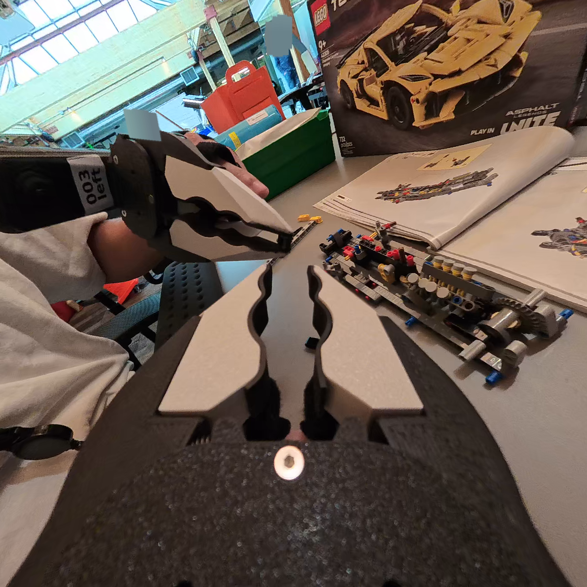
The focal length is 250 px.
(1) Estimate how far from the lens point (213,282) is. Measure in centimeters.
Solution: 36.7 cm.
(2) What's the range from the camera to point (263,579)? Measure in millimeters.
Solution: 37 mm.
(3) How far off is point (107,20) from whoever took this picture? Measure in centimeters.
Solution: 427.9 cm.
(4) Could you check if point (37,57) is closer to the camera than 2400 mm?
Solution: No.
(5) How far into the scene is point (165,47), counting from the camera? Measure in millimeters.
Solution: 4782 mm.
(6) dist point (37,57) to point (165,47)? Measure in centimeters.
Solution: 207.6 cm.
